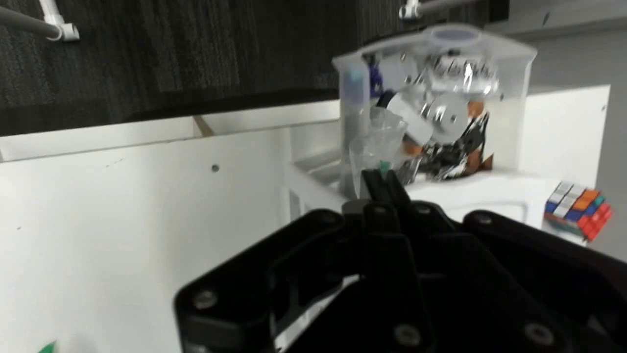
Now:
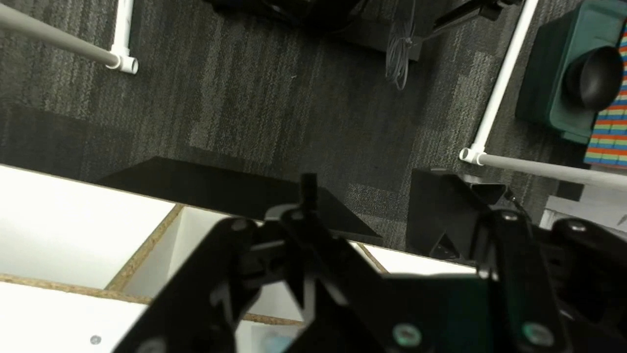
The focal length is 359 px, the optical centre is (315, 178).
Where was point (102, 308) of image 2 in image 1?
[211, 143]
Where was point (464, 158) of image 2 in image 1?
[404, 16]
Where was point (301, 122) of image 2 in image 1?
[251, 33]
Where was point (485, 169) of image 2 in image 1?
[424, 19]
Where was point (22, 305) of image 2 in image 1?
[160, 156]
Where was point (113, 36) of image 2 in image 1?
[40, 6]
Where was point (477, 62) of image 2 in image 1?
out of view
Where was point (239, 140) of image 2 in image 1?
[203, 71]
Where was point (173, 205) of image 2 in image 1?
[191, 117]
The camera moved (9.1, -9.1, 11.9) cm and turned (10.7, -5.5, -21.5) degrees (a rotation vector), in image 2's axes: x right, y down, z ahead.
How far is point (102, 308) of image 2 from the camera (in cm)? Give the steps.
Match in image 1: (211, 143)
Lens distortion: small
Corrected for the turn = (211, 143) rotated by (-10.7, 5.5, 21.5) degrees = (255, 180)
Parallax in x = 255 - 102 = 153 px
Pixels from centre = 255 - 315 = -60 px
Depth = (focal length * move right - pixels from centre * move ahead) / parallax = (359 * 9.1 - (-60) * 11.9) / 153 = (3266.9 - (-714)) / 153 = 3980.9 / 153 = 26.0 cm
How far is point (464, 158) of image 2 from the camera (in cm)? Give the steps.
Match in image 1: (404, 16)
Lens distortion: small
Corrected for the turn = (404, 16) rotated by (-10.7, 5.5, 21.5) degrees = (476, 134)
Parallax in y = 134 - 158 = -24 px
Pixels from centre = 134 - 178 = -44 px
Depth = (focal length * move down - pixels from centre * move ahead) / parallax = (359 * (-9.1) - (-44) * 11.9) / (-24) = (-3266.9 - (-523.6)) / (-24) = -2743.3 / (-24) = 114.3 cm
